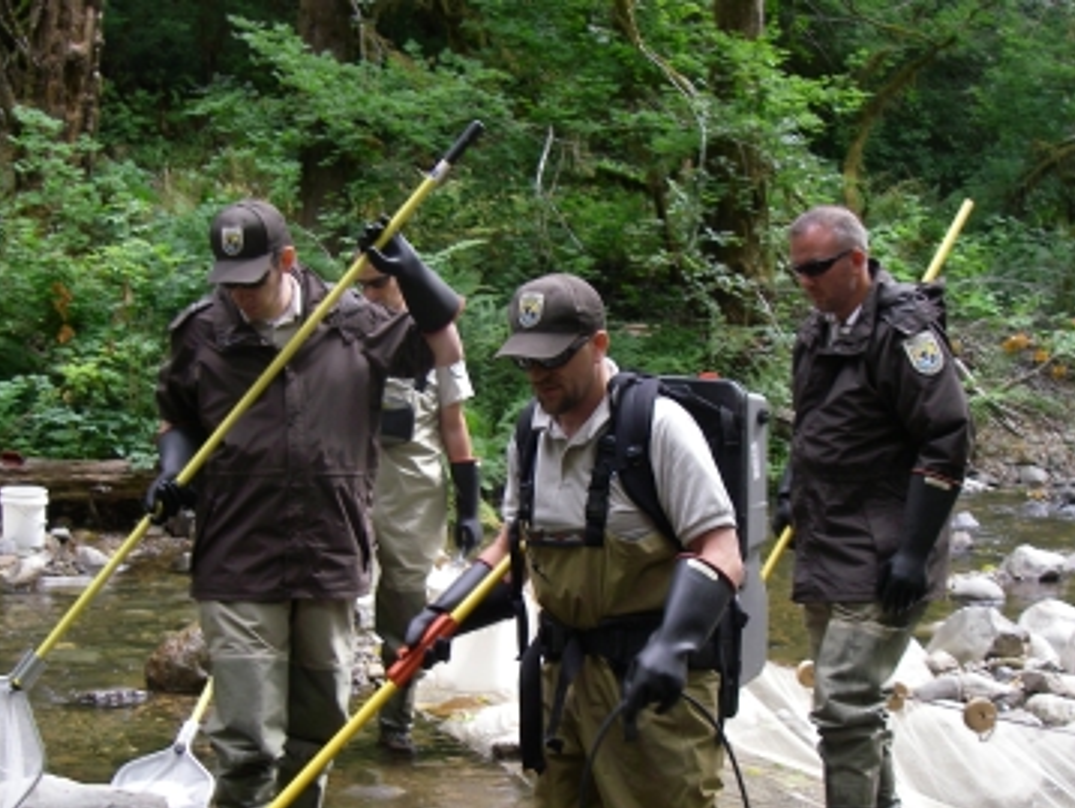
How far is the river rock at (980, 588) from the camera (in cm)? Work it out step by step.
Edge pixels: (947, 585), (1005, 592)
True size ≈ 40.3 cm
Apparent size = √((1005 - 947)² + (592 - 585)²) = 58 px
Focal length ≈ 1580 px
Depth = focal length · true size / apparent size = 1580 · 40.3 / 58 = 1097.8 cm
